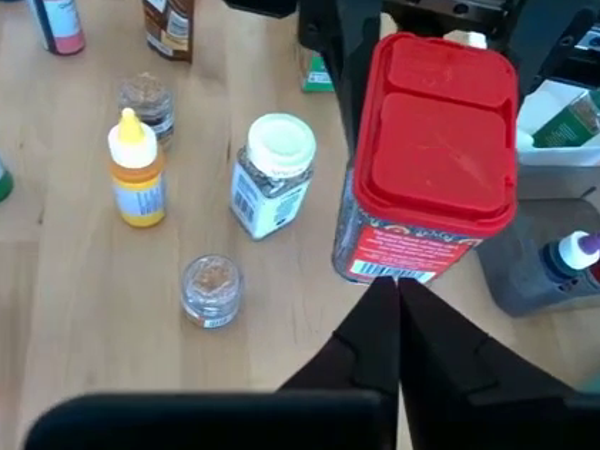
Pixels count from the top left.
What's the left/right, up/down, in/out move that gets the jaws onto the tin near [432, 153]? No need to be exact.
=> right 1cm; up 3cm; forward 3cm
